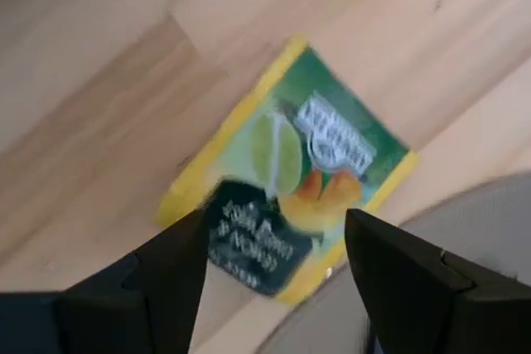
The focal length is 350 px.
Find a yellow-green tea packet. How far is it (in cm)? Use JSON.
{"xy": [287, 174], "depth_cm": 11.7}
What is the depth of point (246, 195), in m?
0.12
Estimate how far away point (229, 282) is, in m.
0.12
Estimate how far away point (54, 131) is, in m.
0.10
